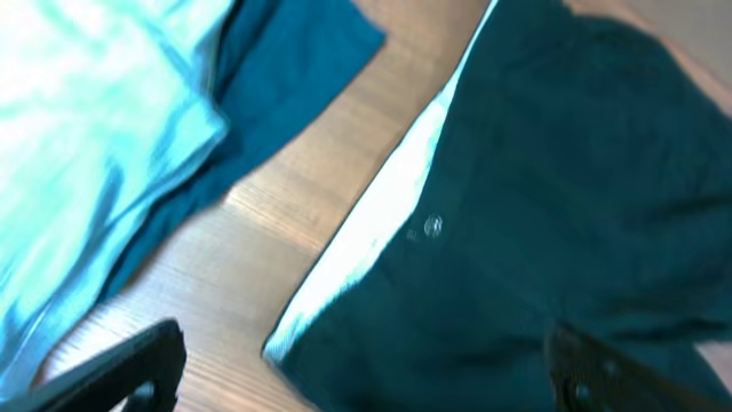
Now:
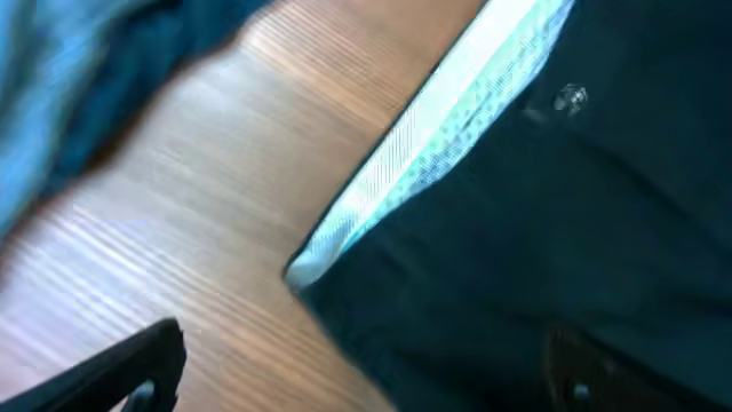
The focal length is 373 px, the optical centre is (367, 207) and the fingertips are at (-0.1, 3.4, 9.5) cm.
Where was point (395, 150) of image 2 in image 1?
[327, 264]
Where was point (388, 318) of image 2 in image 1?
[331, 375]
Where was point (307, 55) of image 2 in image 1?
[267, 208]
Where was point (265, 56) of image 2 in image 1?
[240, 211]
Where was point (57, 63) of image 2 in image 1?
[124, 221]
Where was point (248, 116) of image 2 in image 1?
[229, 249]
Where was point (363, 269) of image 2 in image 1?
[312, 346]
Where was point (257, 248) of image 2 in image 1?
[241, 337]
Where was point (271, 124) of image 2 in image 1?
[245, 253]
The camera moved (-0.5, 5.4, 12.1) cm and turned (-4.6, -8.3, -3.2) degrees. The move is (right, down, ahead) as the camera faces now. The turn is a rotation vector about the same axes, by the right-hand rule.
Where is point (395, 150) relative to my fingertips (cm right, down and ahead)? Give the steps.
Match in image 1: (327, 264)
Lens distortion: small
Without the rotation = (327, 264) rotated by (4.6, 8.3, 3.2) degrees = (379, 233)
Parallax in y = 233 - 150 = 83 px
Pixels from centre = 233 - 207 = 26 px
Depth = (focal length × move down - pixels from centre × move ahead) / parallax = (373 × 5.4 - 26 × 12.1) / 83 = (2014.2 - 314.6) / 83 = 1699.6 / 83 = 20.5 cm
Right of the camera = (x - centre x) × depth / focal length = (395 - 367) × 20.5 / 373 = 1.5 cm
Down from the camera = (y - centre y) × depth / focal length = (150 - 207) × 20.5 / 373 = -3.1 cm
From the fingertips = (right, down, depth) - fingertips = (1.5, -3.1, 20.5) - (-0.1, 3.4, 9.5) = (1.6, -6.5, 11.0) cm
Is that point where the fingertips would close? no
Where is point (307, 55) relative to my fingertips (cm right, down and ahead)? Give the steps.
Match in image 1: (267, 208)
Lens distortion: small
Without the rotation = (267, 208) rotated by (4.6, 8.3, 3.2) degrees = (324, 174)
Parallax in y = 174 - 55 = 119 px
Pixels from centre = 174 - 207 = -33 px
Depth = (focal length × move down - pixels from centre × move ahead) / parallax = (373 × 5.4 - (-33) × 12.1) / 119 = (2014.2 - (-399.3)) / 119 = 2413.5 / 119 = 20.3 cm
Right of the camera = (x - centre x) × depth / focal length = (307 - 367) × 20.3 / 373 = -3.3 cm
Down from the camera = (y - centre y) × depth / focal length = (55 - 207) × 20.3 / 373 = -8.3 cm
From the fingertips = (right, down, depth) - fingertips = (-3.3, -8.3, 20.3) - (-0.1, 3.4, 9.5) = (-3.2, -11.7, 10.8) cm
Is that point where the fingertips would close? no
